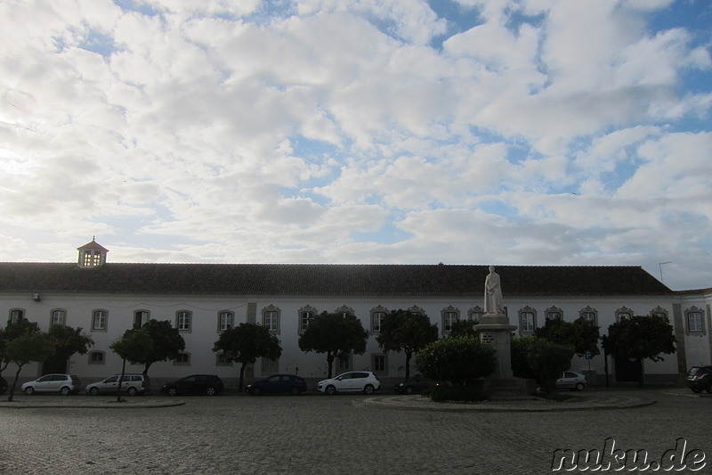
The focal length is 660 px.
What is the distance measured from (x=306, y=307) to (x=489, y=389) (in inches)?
847

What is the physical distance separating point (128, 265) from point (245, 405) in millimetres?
24661

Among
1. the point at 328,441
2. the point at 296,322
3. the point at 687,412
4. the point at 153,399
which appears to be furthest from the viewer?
the point at 296,322

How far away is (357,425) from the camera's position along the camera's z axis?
15562mm

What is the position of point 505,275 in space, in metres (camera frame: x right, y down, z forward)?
(9.99, 2.55, 43.91)

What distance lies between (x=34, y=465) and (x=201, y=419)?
26.4 feet

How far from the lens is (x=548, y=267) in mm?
45250

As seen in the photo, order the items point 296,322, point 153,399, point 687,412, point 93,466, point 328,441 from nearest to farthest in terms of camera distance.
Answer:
1. point 93,466
2. point 328,441
3. point 687,412
4. point 153,399
5. point 296,322

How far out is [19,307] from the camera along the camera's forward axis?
4184cm

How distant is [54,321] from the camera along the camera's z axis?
41.6 meters

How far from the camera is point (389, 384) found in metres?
40.4

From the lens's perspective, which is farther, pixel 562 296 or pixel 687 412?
pixel 562 296

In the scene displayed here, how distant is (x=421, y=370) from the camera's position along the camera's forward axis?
22438mm

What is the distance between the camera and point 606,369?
126 feet

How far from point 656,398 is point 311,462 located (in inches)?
779

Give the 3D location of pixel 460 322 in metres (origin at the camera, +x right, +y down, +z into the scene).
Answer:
(6.28, 5.08, 39.56)

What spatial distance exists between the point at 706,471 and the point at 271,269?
37415mm

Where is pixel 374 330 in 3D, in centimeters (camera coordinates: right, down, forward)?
(115, 586, 4169)

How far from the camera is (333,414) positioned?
18938 millimetres

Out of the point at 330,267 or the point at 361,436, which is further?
the point at 330,267

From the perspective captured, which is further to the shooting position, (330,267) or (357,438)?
(330,267)

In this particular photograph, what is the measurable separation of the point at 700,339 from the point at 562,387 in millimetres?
13266

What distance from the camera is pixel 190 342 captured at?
4147cm
